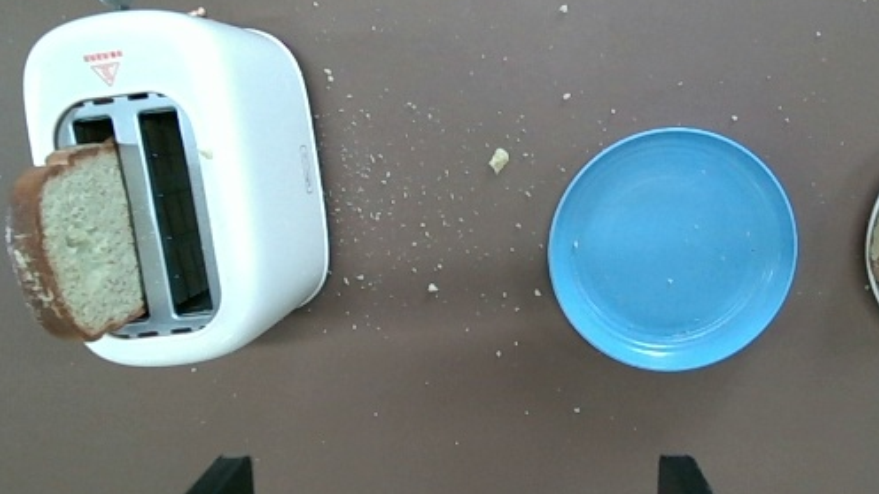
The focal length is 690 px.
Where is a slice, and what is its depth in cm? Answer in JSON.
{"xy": [68, 234], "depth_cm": 36.8}
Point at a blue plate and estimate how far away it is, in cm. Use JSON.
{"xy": [670, 248], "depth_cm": 56.3}
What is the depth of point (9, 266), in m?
0.594
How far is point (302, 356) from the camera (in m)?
0.594
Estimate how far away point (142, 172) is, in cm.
41.7
